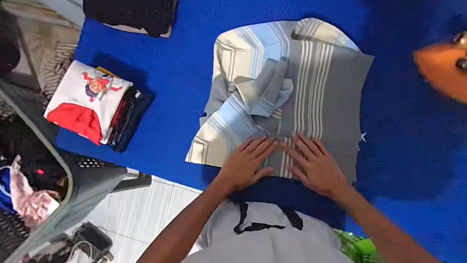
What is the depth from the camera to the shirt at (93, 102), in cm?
54.1
